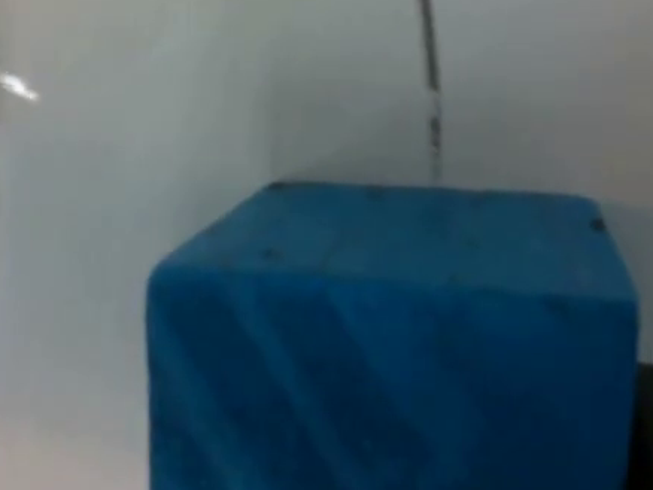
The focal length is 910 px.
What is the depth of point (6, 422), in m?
0.168
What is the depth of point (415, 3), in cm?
13.8
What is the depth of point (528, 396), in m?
0.094
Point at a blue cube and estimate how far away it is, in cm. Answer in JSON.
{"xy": [389, 350], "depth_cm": 9.6}
